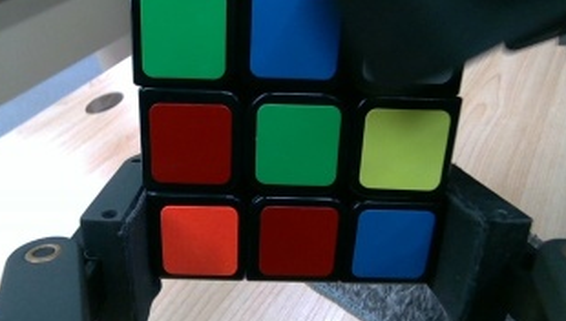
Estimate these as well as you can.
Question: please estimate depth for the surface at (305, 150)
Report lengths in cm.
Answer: 7.8 cm.

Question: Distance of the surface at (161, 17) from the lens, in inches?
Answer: 2.7 in.

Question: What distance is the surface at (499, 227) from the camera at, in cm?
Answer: 7.1 cm.

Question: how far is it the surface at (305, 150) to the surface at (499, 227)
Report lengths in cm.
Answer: 3.6 cm.

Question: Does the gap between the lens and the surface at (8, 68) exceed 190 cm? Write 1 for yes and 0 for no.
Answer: 0

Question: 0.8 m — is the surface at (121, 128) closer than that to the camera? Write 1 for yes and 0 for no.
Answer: 1

